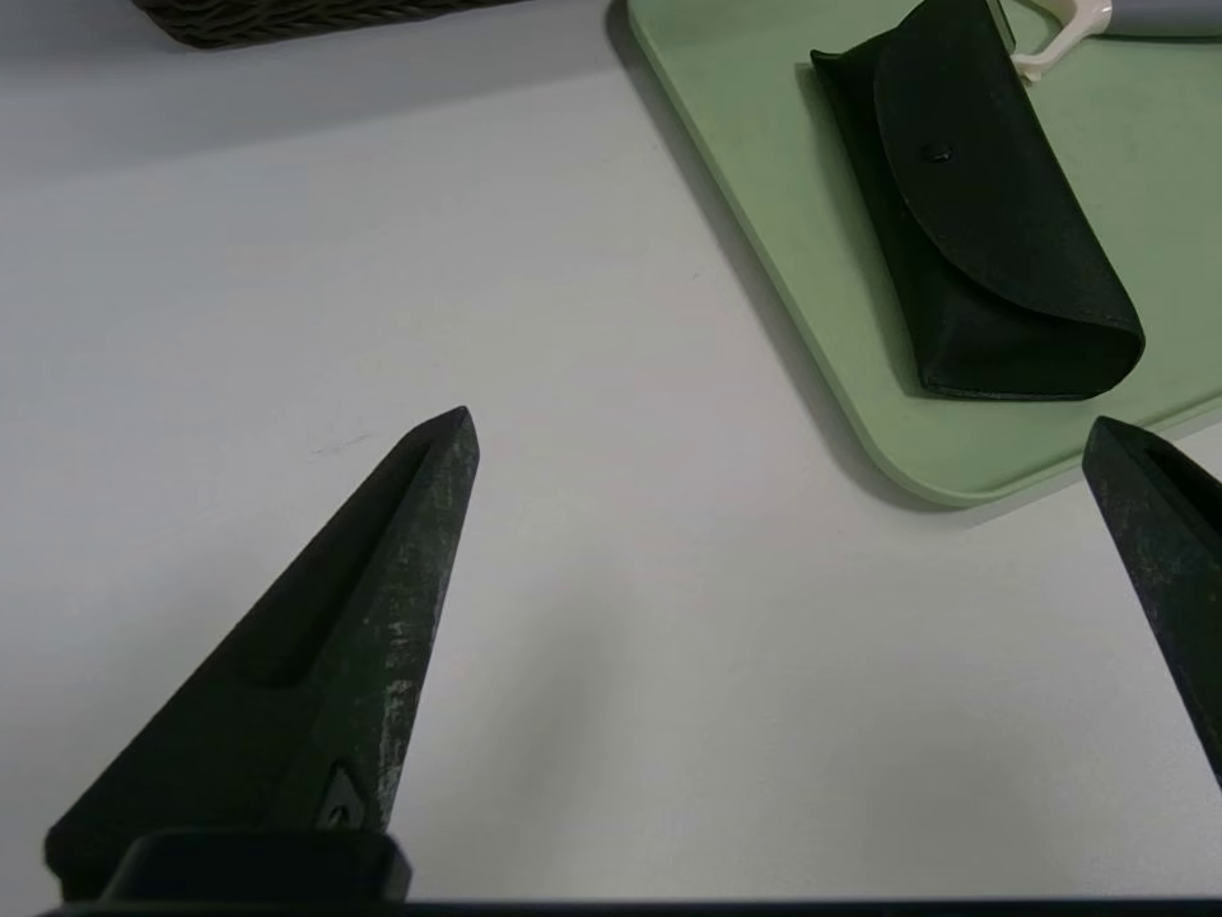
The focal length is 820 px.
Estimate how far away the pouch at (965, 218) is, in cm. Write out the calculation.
Physical size ≈ 6.8 cm
Edges: (882, 256), (1063, 174)
Size in the image = √((1063 − 882)² + (256 − 174)²) = 199 px
Depth = focal length × physical size ÷ size in the image = 820 × 6.8 ÷ 199 = 28.0 cm
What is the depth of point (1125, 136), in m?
0.356
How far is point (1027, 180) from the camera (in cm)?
28.2
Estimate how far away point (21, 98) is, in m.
0.282
